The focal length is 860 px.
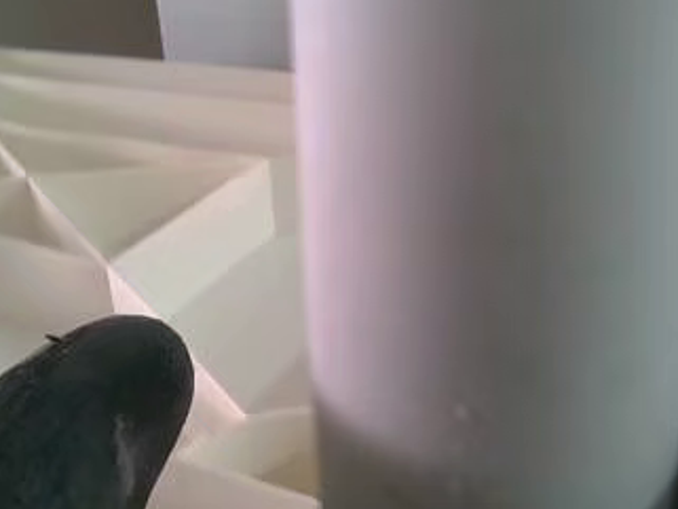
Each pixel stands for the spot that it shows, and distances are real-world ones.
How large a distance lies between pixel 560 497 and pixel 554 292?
1.8 cm

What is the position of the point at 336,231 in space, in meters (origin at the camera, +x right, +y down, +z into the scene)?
(0.000, -0.002, 0.063)

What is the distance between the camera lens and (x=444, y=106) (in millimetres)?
53

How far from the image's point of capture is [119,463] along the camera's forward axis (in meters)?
0.079

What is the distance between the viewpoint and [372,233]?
0.199ft

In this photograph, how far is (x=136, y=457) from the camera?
8.3cm

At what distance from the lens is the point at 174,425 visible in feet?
0.308

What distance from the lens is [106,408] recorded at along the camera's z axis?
0.080m

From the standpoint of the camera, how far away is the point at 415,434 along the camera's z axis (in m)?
0.065

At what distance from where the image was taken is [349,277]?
0.064 meters

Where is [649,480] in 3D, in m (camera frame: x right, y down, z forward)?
(0.024, 0.018, 0.066)

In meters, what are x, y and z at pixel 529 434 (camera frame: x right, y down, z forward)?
(0.014, 0.013, 0.062)

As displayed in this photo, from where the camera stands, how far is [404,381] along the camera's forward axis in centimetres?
6.4

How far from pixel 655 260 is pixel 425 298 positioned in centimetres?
1.6

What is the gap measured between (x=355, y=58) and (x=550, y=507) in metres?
0.036
